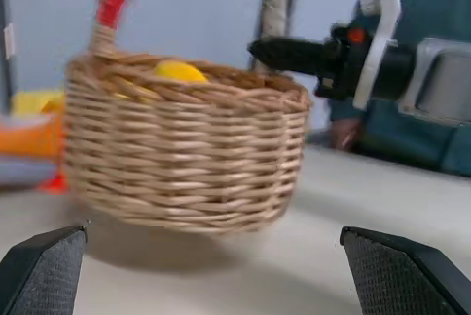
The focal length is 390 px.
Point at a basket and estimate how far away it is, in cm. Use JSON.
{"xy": [174, 154], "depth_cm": 24.3}
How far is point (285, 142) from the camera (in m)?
0.27
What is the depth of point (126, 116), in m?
0.24
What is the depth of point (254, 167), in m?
0.26
